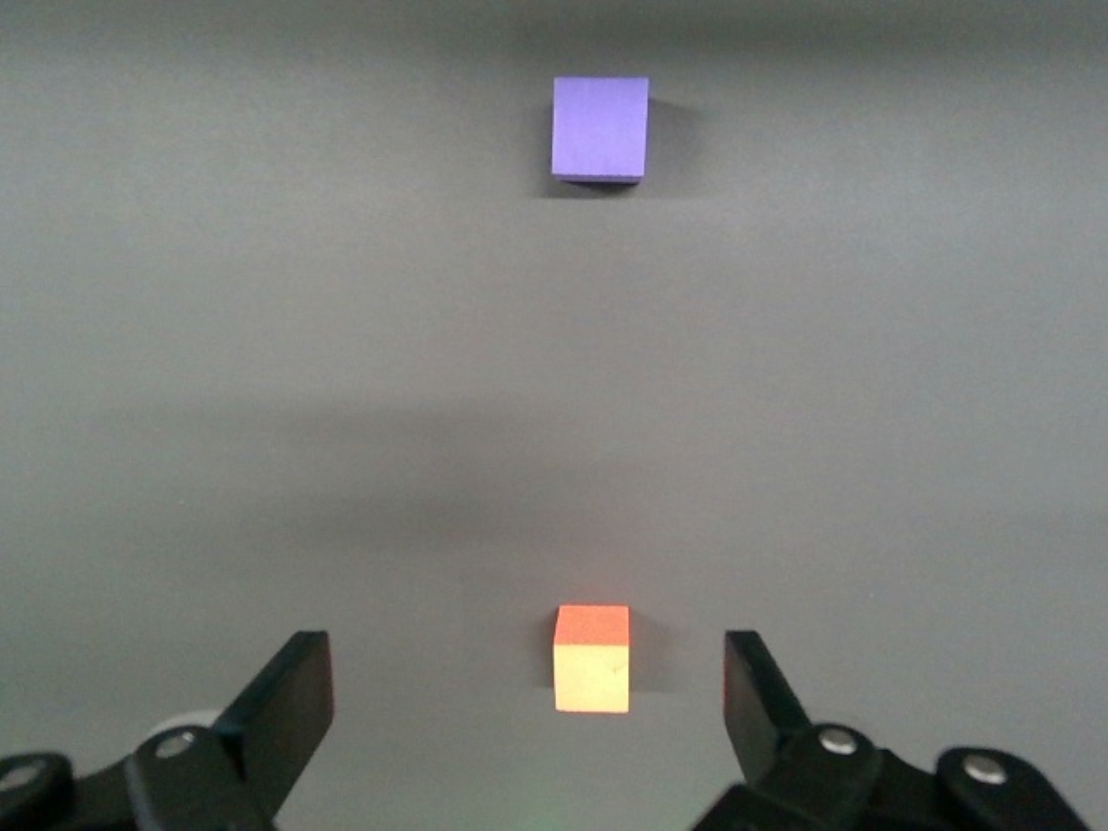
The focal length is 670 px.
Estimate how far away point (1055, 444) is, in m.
0.52
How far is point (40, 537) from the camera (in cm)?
62.0
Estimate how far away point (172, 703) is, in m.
0.66
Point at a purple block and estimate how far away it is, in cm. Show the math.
Pixel: (601, 128)
Opposite edges: (600, 77), (600, 182)
Span in the image = 182 - 77 = 105 px
Actual span: about 6.4 cm
Distance from the camera = focal length * actual span / span in the image = 670 * 6.4 / 105 = 40.8 cm
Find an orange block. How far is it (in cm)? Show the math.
Pixel: (589, 658)
Opposite edges: (592, 605), (592, 712)
Span in the image = 712 - 605 = 107 px
Actual span: about 8.6 cm
Distance from the camera = focal length * actual span / span in the image = 670 * 8.6 / 107 = 53.9 cm
